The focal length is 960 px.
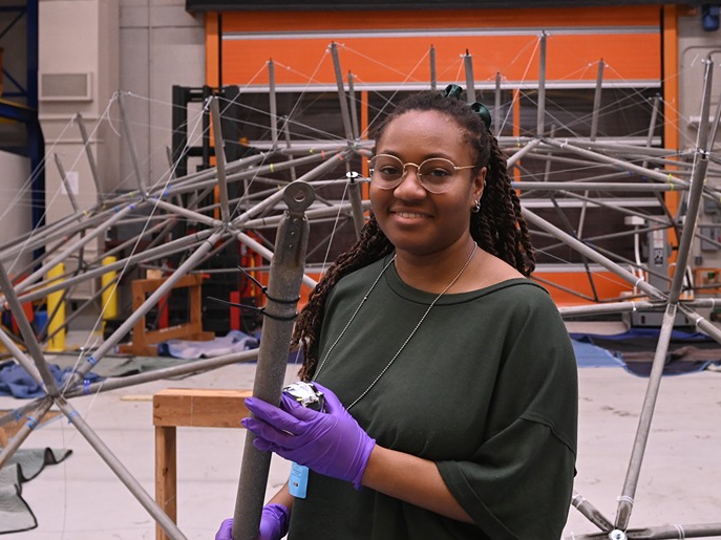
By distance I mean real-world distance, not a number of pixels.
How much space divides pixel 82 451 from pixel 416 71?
732cm

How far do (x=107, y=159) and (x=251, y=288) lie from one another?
9.78 feet

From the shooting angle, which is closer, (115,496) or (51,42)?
(115,496)

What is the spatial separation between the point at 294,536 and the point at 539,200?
1022cm

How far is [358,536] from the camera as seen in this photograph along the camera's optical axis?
4.96ft

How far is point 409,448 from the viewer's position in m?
1.45

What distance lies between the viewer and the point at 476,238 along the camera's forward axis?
177 cm

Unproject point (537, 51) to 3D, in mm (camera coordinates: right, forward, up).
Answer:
(2203, 11787, 2710)

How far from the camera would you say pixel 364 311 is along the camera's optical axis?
1624 millimetres

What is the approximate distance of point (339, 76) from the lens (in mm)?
5332

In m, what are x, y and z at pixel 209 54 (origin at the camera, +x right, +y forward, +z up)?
(-1.91, 12.31, 2.74)

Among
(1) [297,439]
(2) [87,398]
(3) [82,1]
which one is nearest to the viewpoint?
(1) [297,439]

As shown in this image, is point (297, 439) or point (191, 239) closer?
point (297, 439)

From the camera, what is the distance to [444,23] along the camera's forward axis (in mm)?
12058

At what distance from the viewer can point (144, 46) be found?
495 inches

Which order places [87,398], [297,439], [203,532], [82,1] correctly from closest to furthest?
[297,439]
[203,532]
[87,398]
[82,1]

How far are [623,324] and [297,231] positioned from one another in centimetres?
1044

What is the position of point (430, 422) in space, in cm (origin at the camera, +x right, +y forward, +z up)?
(11, 144, -23)

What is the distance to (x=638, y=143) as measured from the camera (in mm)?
10909

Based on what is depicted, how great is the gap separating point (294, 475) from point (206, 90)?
8.82 m

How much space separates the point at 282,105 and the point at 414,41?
1.84m

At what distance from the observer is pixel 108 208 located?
662 centimetres

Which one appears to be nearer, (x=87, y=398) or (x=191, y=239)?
(x=191, y=239)
